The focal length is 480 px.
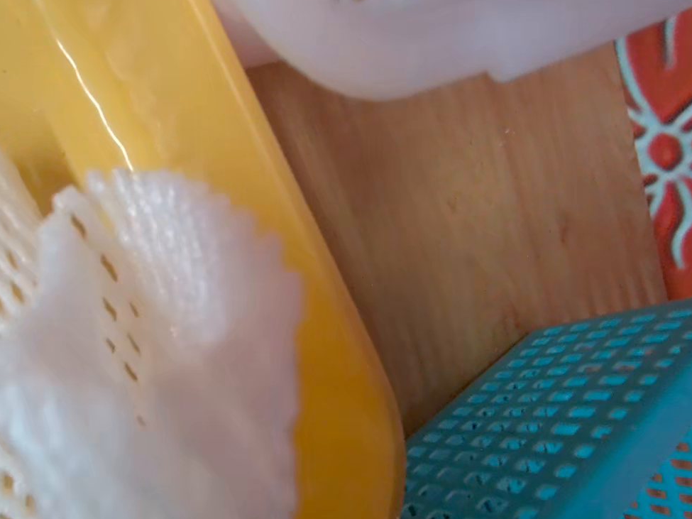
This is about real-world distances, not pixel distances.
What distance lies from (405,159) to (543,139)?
0.362 feet

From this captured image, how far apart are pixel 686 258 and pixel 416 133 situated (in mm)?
271

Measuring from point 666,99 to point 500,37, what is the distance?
0.329m

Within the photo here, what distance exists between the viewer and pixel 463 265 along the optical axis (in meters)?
0.279

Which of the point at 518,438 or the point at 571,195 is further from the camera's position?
the point at 571,195

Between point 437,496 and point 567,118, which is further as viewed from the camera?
point 567,118

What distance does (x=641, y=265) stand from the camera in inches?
15.49

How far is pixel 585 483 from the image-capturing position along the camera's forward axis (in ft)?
0.489

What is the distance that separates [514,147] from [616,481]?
0.641ft

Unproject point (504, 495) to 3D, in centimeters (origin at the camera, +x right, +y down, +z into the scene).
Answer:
(4.6, 6.8, 16.2)

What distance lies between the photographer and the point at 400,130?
253mm

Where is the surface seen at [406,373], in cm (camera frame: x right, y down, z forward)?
(2.7, 5.3, 25.0)

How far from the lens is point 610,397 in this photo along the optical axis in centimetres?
19.0

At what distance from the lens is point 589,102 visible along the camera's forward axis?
358mm

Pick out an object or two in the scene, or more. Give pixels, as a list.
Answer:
- white foam net [177, 404]

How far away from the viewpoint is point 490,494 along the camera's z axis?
0.166 m

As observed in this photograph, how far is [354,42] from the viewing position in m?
0.097

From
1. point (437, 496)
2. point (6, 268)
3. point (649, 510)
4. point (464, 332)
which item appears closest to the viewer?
point (6, 268)
